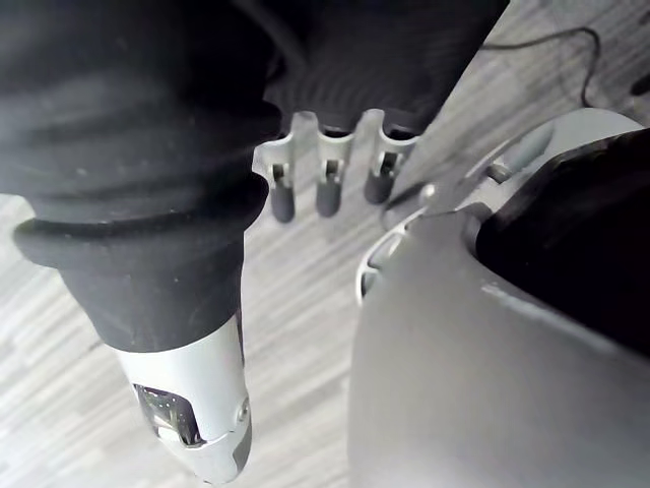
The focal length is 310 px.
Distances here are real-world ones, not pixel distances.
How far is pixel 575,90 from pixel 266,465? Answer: Around 97.9 cm.
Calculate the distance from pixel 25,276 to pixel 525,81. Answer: roughly 123.3 cm
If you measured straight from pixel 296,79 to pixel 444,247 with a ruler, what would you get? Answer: Just about 10.1 cm.
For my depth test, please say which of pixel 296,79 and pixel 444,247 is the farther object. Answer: That's pixel 444,247.
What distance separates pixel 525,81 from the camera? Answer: Maybe 58.1 cm.
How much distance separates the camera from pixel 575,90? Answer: I'd say 56.5 cm.
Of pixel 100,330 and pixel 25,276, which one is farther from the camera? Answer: Pixel 25,276 is the farther one.
